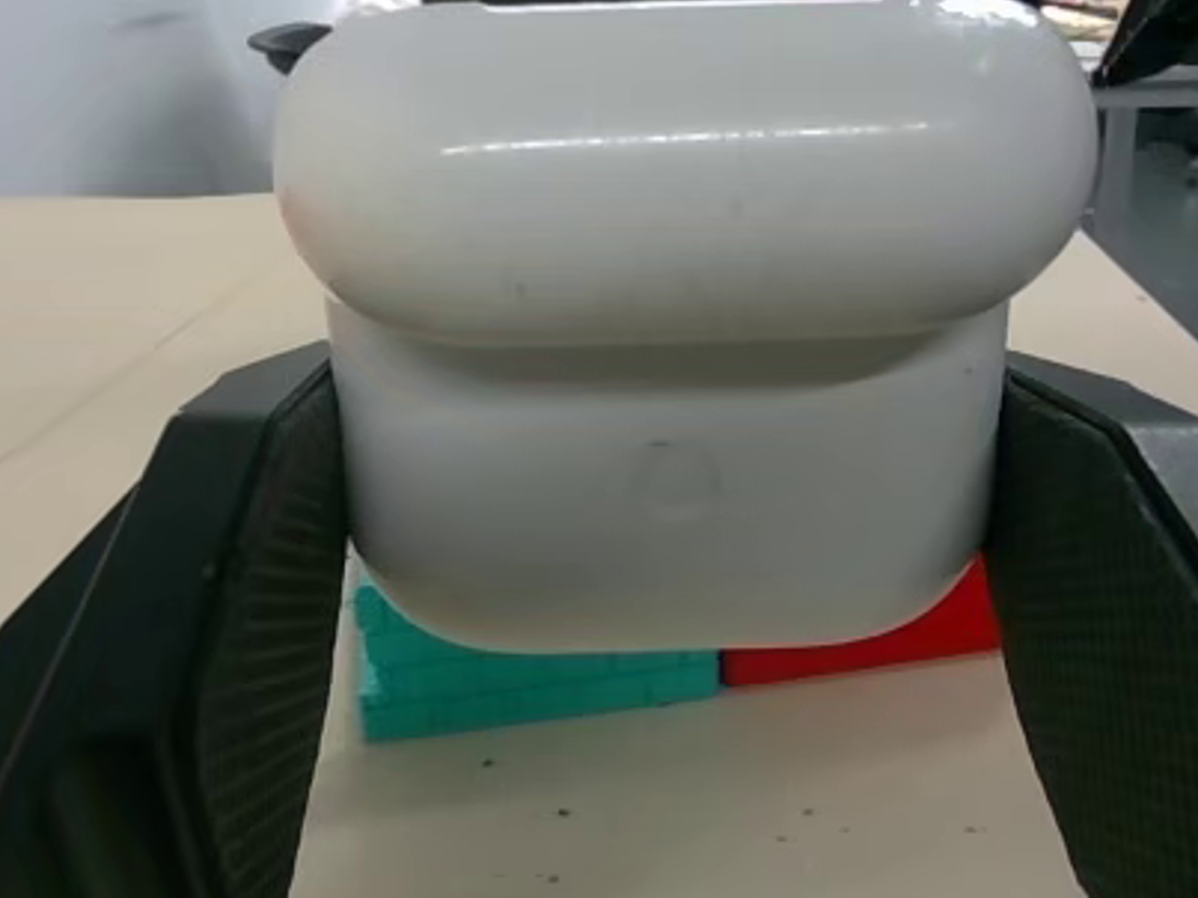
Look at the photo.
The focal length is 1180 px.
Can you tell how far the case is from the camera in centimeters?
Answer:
7.7 centimetres
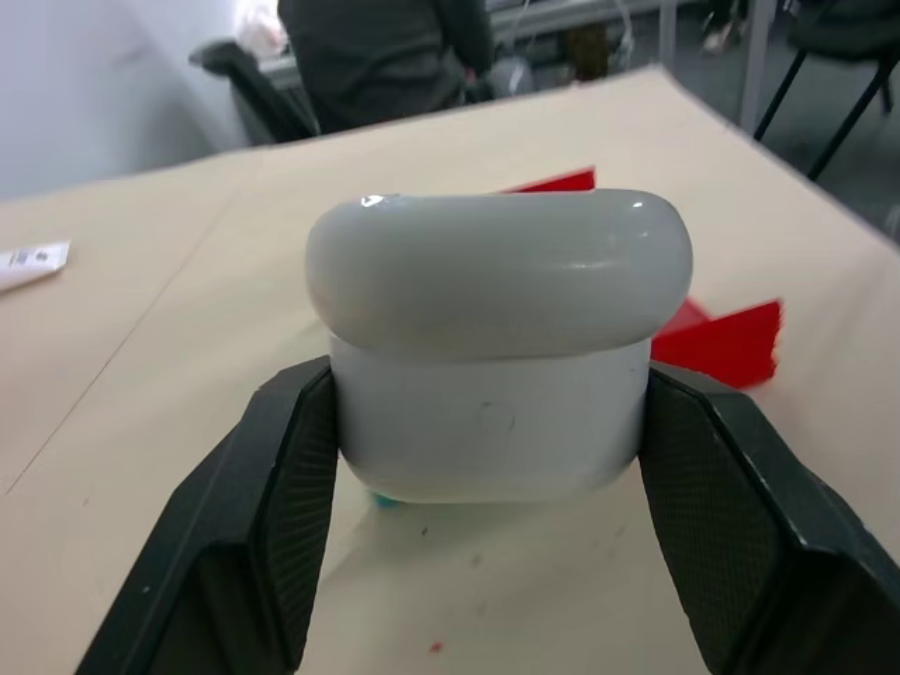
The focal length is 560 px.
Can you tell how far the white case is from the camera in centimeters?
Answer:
8.0 centimetres
